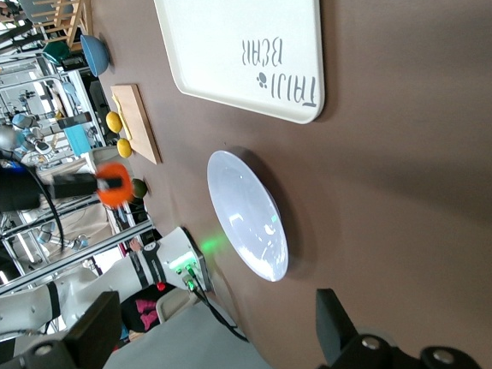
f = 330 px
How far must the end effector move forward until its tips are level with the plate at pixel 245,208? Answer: Around 15.7 inches to go.
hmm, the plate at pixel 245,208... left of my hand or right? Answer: Hmm, right.
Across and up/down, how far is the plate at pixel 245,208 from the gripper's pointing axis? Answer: The gripper should go 0.9 inches to the right and 1.8 inches down.
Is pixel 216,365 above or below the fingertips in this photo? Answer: In the photo, pixel 216,365 is below the fingertips.
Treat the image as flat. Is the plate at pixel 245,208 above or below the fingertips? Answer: The plate at pixel 245,208 appears above the fingertips in the image.
